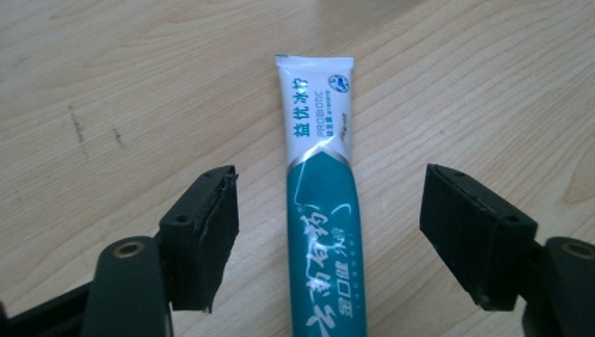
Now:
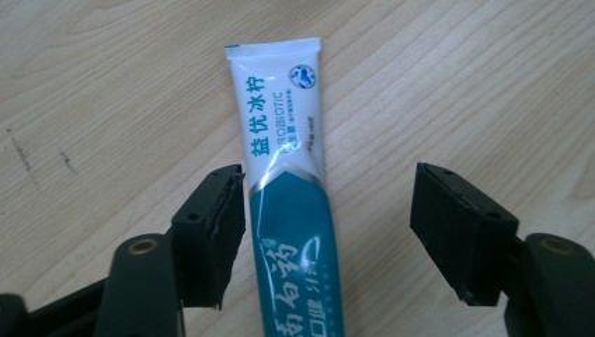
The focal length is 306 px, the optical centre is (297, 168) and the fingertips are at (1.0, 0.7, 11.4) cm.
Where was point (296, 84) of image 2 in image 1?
[334, 88]
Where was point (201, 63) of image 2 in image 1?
[250, 70]
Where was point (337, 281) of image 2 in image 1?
[361, 250]
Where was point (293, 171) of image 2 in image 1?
[328, 152]
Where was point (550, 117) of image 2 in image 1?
[540, 135]
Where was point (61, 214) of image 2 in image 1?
[103, 181]
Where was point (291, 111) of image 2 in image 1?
[329, 106]
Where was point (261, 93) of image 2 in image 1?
[305, 90]
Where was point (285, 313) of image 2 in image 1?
[314, 271]
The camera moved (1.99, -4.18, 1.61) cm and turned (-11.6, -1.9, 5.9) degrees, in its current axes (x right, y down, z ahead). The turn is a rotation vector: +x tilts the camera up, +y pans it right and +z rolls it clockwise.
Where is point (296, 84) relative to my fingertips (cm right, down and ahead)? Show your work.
In image 1: (334, 88)
Lens distortion: small
Without the rotation = (334, 88) rotated by (11.6, 1.9, -5.9) degrees = (335, 12)
Disparity in y = 12 − 84 = -72 px
Pixels from centre = 12 − 168 = -156 px
Depth = (focal length × move down − pixels from centre × move ahead) / disparity = (306 × (-4.18) − (-156) × 1.61) / (-72) = (-1279.08 − (-251.16)) / (-72) = -1027.92 / (-72) = 14.3 cm
Right of the camera = (x − centre x) × depth / focal length = (296 − 297) × 14.3 / 306 = 0.0 cm
Down from the camera = (y − centre y) × depth / focal length = (84 − 168) × 14.3 / 306 = -3.9 cm
Offset = (right, down, depth) − fingertips = (0.0, -3.9, 14.3) − (1.0, 0.7, 11.4) = (-1.0, -4.6, 2.9) cm
If I closed now, would that point be between the fingertips? no
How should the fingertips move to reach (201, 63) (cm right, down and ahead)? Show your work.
In image 1: (250, 70)
Lens distortion: small
Without the rotation = (250, 70) rotated by (11.6, 1.9, -5.9) degrees = (243, 2)
Disparity in y = 2 − 63 = -61 px
Pixels from centre = 2 − 168 = -166 px
Depth = (focal length × move down − pixels from centre × move ahead) / disparity = (306 × (-4.18) − (-166) × 1.61) / (-61) = (-1279.08 − (-267.26)) / (-61) = -1011.82 / (-61) = 16.6 cm
Right of the camera = (x − centre x) × depth / focal length = (201 − 297) × 16.6 / 306 = -5.2 cm
Down from the camera = (y − centre y) × depth / focal length = (63 − 168) × 16.6 / 306 = -5.7 cm
Offset = (right, down, depth) − fingertips = (-5.2, -5.7, 16.6) − (1.0, 0.7, 11.4) = (-6.2, -6.4, 5.2) cm
If I closed now, would that point be between the fingertips? no
